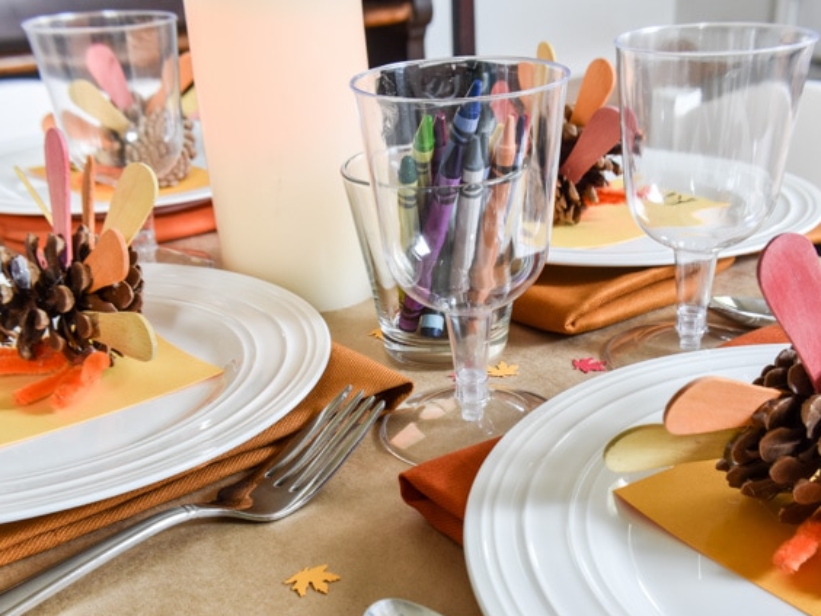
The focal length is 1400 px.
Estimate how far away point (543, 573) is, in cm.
46.3
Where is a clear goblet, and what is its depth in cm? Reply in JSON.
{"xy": [462, 217], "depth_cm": 54.8}
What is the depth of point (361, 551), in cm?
52.2
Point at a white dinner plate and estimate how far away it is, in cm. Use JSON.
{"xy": [9, 191], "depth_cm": 88.4}
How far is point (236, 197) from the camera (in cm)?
72.0
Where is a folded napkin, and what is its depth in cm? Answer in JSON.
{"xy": [613, 290], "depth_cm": 68.0}
